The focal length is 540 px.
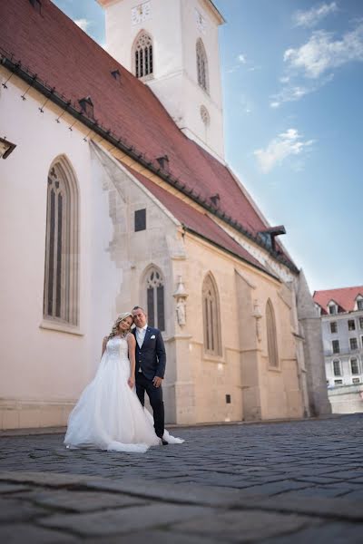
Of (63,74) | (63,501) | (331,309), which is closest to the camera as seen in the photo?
(63,501)

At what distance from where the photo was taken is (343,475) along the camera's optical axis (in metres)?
3.12

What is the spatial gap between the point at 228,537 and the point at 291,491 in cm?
107

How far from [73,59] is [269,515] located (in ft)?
61.0

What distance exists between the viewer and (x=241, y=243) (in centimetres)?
2344

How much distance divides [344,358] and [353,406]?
2117 cm

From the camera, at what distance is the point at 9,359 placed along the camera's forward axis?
1144cm

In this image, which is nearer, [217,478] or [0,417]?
[217,478]

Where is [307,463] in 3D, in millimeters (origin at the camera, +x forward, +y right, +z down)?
(3830, 889, 1357)

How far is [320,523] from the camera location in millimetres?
1743

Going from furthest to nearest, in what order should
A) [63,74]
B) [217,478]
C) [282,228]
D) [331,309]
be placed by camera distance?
[331,309] > [282,228] > [63,74] > [217,478]

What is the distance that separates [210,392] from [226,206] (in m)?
10.3

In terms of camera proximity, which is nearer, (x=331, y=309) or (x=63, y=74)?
(x=63, y=74)

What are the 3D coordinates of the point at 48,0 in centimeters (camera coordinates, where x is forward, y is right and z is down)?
(1923, -472, -965)

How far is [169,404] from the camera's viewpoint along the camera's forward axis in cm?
1326

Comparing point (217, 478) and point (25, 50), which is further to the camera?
point (25, 50)

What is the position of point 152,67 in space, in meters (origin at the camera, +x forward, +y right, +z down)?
(27.83, -1.47, -10.51)

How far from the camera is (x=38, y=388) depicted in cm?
1201

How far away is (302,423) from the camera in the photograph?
44.1 ft

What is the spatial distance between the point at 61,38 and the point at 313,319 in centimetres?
1783

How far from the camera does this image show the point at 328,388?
1630 inches

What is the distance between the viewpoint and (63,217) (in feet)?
47.6

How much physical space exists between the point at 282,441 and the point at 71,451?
2.53 m
